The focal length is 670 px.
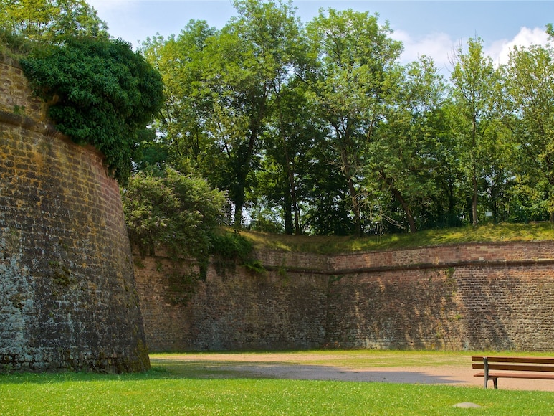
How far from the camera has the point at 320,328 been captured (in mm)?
32877

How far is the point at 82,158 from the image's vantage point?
48.5 ft

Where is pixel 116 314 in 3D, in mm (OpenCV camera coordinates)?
(-3426, 2274, 14416)

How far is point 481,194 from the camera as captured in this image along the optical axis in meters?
41.0

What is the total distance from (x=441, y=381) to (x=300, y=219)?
31373 millimetres

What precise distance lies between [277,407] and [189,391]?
1903mm

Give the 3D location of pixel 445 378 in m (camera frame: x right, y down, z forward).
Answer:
(3.83, 3.88, 15.05)

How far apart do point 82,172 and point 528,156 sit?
25.4m

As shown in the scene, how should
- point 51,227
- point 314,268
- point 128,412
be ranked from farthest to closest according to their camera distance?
1. point 314,268
2. point 51,227
3. point 128,412

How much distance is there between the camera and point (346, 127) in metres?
38.4

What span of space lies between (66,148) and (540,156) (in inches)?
997

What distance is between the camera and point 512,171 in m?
35.0

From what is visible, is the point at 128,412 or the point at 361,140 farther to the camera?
the point at 361,140

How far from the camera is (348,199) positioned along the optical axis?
39729 millimetres

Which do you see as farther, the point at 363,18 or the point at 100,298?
the point at 363,18

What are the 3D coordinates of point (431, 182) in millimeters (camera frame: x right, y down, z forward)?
(8123, -1342, 34874)

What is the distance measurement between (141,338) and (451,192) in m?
29.0

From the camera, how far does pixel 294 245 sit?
34.6 metres

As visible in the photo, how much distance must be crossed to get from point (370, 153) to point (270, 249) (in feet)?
26.1

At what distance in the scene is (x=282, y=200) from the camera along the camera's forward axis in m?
43.1

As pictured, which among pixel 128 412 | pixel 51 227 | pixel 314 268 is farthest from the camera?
pixel 314 268

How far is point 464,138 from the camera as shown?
35.3m

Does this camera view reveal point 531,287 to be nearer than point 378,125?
Yes
